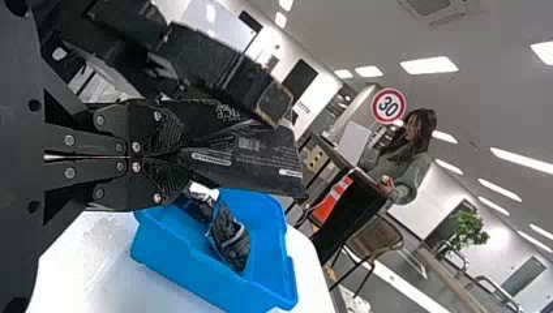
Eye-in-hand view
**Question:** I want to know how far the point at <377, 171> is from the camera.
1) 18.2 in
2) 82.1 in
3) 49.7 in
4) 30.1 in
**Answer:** 2) 82.1 in

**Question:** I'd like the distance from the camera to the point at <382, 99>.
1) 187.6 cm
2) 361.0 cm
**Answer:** 2) 361.0 cm

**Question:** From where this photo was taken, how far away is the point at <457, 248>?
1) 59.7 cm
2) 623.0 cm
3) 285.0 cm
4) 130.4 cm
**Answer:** 2) 623.0 cm

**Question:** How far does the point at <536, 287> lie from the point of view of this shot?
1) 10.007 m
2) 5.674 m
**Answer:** 2) 5.674 m

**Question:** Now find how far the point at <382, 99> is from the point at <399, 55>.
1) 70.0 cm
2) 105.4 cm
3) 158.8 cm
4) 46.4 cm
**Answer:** 2) 105.4 cm

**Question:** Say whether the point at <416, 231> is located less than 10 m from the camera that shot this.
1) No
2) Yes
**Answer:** 2) Yes

